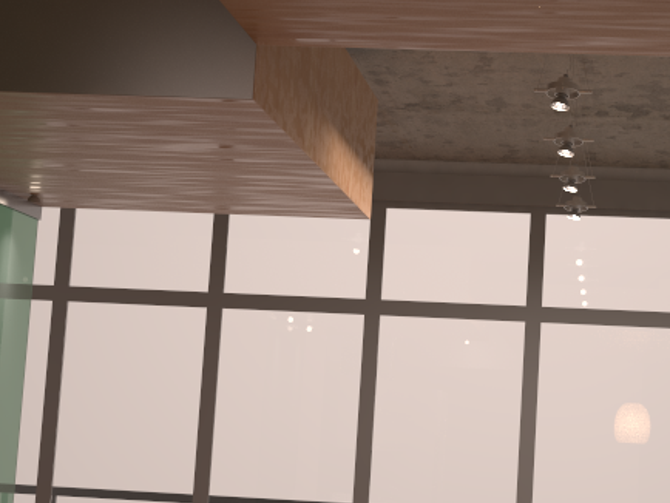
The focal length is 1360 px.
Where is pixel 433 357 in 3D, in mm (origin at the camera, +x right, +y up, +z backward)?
(614, -664, -8522)

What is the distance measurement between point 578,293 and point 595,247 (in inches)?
12.3

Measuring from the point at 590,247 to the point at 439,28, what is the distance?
4.64m

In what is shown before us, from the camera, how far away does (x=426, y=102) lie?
7277mm

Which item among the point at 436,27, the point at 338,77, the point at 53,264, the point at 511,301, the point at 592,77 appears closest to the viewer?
the point at 436,27

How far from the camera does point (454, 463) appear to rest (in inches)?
331

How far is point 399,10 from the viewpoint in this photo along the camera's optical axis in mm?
3885

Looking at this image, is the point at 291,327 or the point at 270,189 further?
the point at 291,327

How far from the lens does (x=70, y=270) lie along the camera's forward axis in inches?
357

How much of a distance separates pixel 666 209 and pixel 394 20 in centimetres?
476

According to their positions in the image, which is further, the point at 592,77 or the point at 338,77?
the point at 592,77

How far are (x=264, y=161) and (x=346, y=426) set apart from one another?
3.63 metres

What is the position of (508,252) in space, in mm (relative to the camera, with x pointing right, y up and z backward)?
(1093, -4, -8532)

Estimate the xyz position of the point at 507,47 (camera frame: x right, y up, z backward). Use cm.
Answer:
(52, 62, -414)

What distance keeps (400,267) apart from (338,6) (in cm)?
483

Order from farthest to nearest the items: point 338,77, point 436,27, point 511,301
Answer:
1. point 511,301
2. point 338,77
3. point 436,27

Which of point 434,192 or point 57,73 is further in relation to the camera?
point 434,192

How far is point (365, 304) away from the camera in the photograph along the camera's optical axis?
28.4 feet

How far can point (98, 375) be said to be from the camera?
8.93 m

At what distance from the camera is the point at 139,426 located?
8.83m

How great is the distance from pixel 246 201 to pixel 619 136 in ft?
8.37

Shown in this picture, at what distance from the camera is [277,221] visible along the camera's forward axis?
8858 millimetres

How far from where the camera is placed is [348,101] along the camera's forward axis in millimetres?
5793
